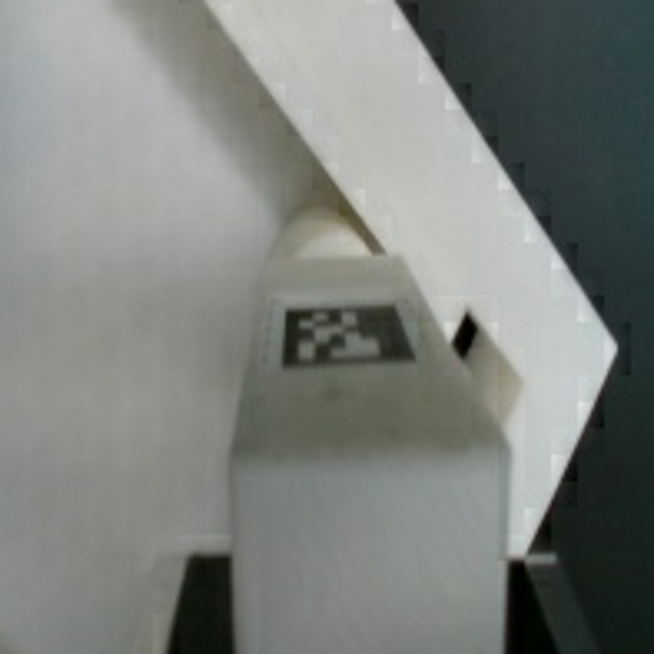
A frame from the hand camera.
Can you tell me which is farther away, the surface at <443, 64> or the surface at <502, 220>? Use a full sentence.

Between the surface at <443, 64> and the surface at <502, 220>, the one lying at greater depth is the surface at <443, 64>.

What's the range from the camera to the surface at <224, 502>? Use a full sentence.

The estimated depth of the surface at <224, 502> from the camera is 6.4 inches.

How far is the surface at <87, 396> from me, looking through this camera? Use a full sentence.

Seen from the camera, the surface at <87, 396> lies at a depth of 6.0 inches.

